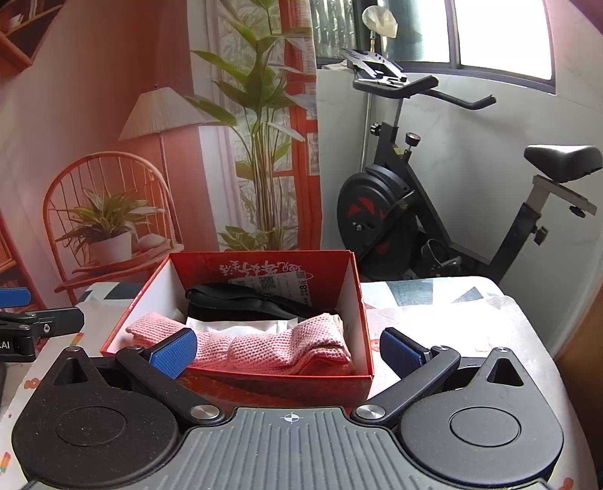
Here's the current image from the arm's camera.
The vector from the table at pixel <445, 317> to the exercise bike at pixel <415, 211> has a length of 58.4 cm.
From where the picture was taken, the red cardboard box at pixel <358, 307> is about 33.4 cm away.
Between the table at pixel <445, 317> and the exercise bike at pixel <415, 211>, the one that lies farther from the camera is the exercise bike.
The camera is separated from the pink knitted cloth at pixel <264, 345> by 30.3 cm.
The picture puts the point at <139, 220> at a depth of 74.7 cm.
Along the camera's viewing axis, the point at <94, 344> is 44.8 cm out.
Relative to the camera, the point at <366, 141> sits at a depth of 131.1 cm.
